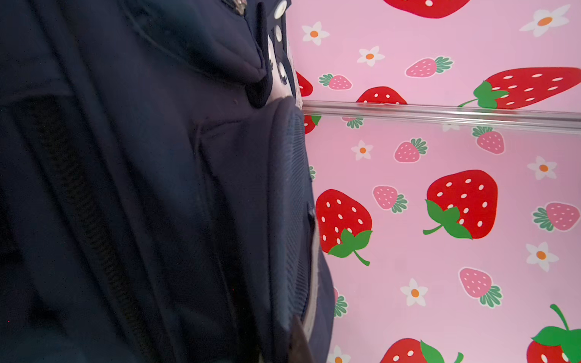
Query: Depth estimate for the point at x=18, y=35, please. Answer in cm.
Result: Around 6.0 centimeters.
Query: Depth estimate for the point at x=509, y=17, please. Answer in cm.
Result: Around 49.8 centimeters.
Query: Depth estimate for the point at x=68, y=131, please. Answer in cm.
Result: Around 6.8 centimeters.
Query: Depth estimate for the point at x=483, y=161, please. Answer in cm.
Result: Around 73.2 centimeters.
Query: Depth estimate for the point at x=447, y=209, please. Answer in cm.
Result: Around 71.3 centimeters.
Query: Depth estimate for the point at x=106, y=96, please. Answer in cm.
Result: Around 6.9 centimeters.
